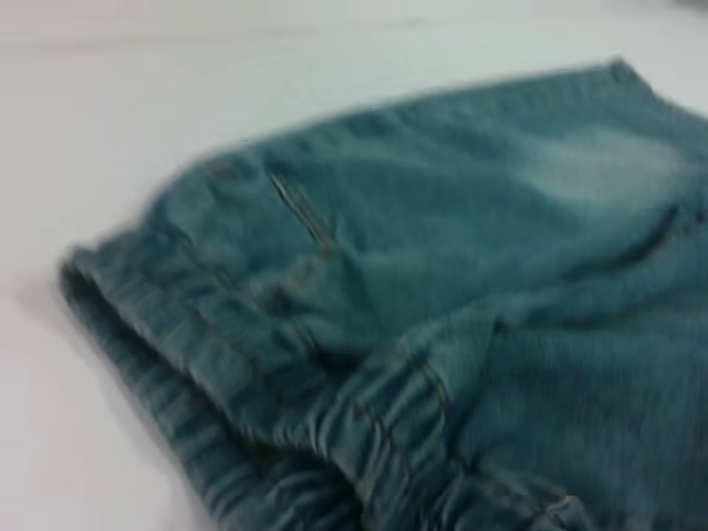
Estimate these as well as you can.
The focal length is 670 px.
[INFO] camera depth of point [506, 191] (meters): 0.384
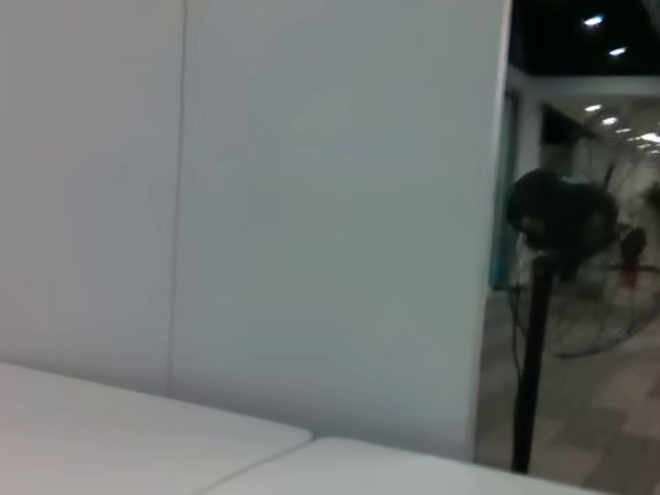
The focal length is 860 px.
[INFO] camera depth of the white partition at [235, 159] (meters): 1.047
